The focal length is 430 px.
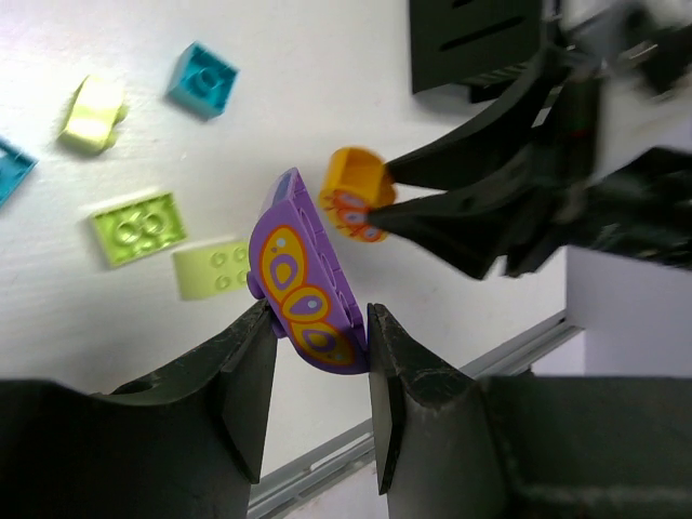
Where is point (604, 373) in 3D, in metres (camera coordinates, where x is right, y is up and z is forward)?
(0.454, -0.187, 0.715)

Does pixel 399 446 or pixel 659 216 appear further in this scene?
pixel 659 216

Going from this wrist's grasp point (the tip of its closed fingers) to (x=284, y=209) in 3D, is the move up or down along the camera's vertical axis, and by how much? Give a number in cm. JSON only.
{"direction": "up", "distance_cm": 3.1}

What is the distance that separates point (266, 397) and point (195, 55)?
0.751 ft

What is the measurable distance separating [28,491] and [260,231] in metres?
0.083

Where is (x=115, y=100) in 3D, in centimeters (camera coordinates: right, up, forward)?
(-11.9, 8.7, 22.4)

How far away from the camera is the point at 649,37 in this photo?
4.96 inches

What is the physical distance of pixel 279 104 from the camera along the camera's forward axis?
0.323 m

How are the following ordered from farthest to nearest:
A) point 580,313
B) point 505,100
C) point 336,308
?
point 580,313 > point 505,100 > point 336,308

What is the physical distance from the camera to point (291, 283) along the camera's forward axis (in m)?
0.120

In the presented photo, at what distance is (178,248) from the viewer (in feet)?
0.932

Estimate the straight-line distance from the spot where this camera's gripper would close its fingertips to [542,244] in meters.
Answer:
0.123

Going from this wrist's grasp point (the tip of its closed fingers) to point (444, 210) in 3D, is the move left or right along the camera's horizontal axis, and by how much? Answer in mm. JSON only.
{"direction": "right", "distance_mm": 60}

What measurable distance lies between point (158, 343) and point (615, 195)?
0.275m

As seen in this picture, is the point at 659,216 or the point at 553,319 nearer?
the point at 659,216

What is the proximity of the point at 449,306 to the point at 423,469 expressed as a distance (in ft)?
1.436

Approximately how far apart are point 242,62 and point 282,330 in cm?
24.1

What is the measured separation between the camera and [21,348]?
23.4cm

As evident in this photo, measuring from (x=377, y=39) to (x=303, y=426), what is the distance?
34.9 centimetres

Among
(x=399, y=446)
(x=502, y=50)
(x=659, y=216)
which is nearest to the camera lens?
(x=399, y=446)

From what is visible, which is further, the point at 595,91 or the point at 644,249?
the point at 644,249

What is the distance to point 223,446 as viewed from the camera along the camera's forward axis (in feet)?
0.265

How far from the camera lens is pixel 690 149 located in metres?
0.571

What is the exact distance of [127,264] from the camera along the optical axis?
26.5 centimetres

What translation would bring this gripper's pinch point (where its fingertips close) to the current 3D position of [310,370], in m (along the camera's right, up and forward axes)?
(-0.018, -0.075, 0.216)

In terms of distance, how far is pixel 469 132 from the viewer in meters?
0.229

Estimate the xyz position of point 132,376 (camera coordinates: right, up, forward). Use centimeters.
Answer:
(-13.3, -7.3, 27.3)
